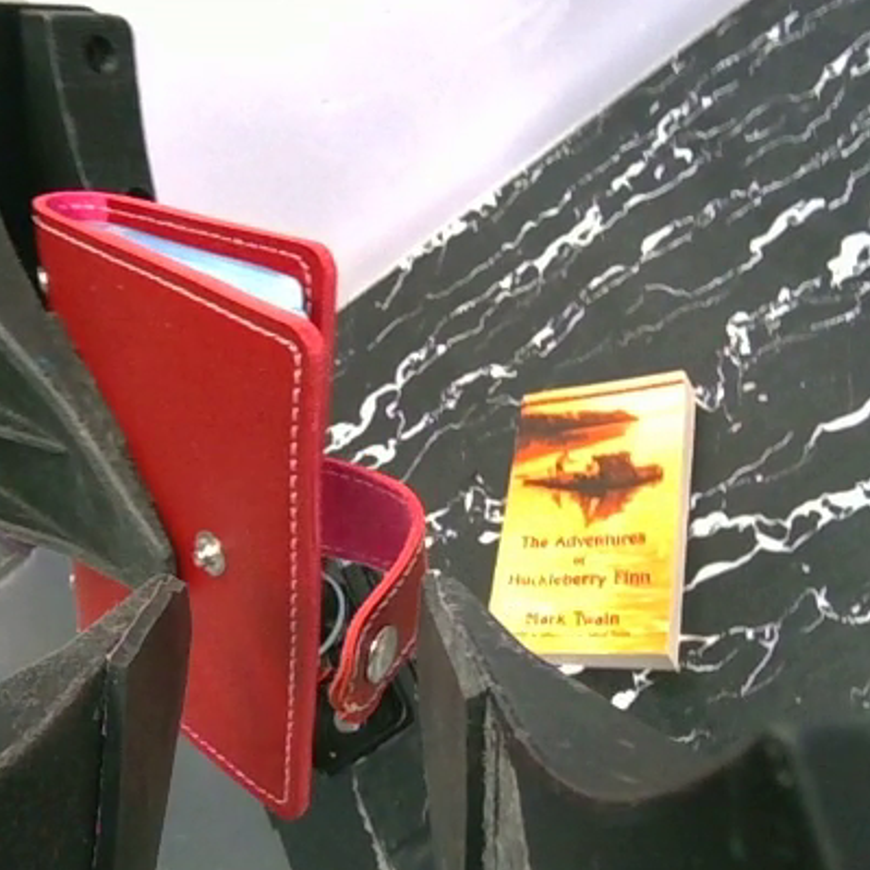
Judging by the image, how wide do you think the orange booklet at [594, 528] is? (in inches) Just about 4.2 inches.
